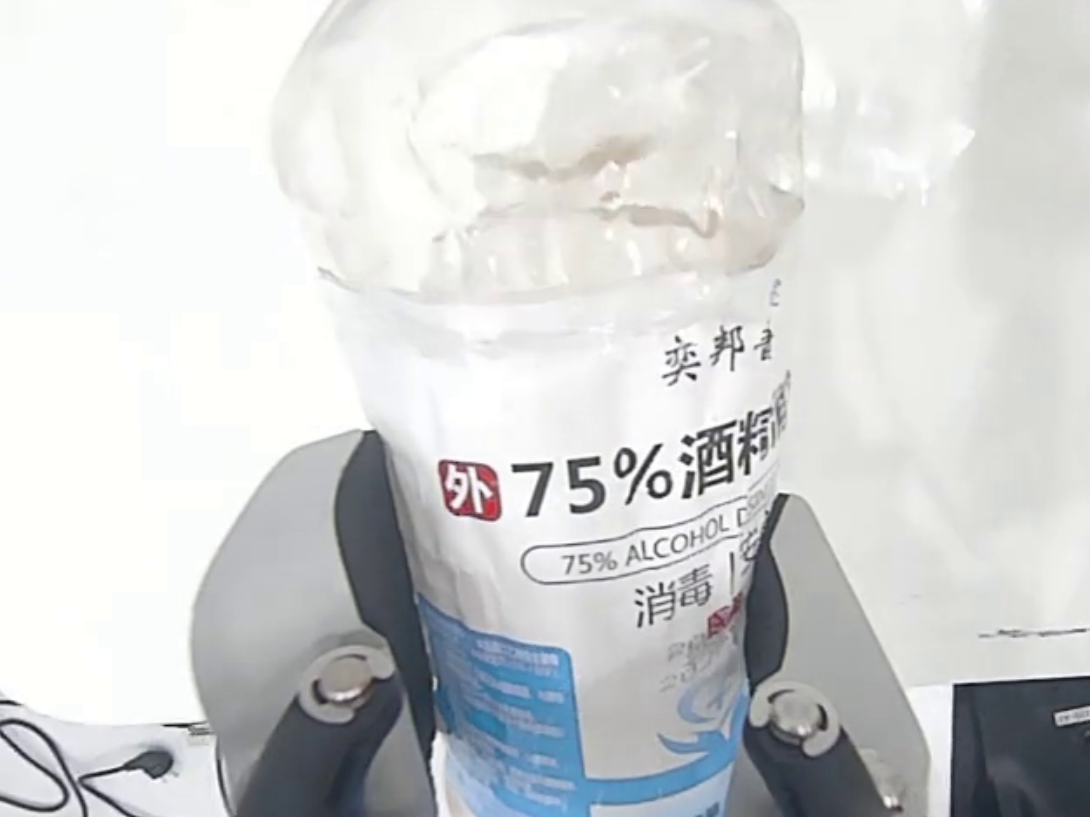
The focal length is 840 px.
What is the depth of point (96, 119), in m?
0.203
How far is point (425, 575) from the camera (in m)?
0.116
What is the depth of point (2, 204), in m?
0.212
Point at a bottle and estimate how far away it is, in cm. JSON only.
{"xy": [538, 122], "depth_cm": 8.2}
